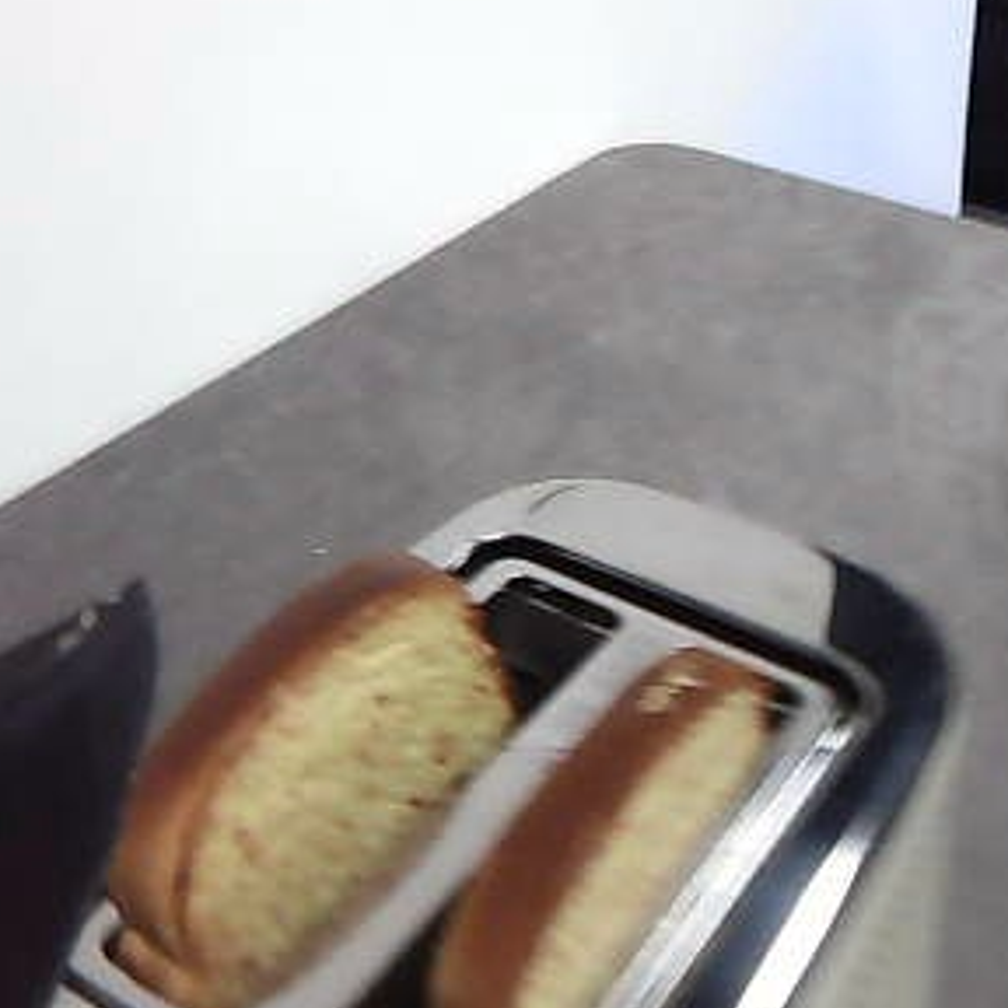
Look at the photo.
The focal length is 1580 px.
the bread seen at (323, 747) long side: 105 mm.
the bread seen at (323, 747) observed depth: 345 mm.
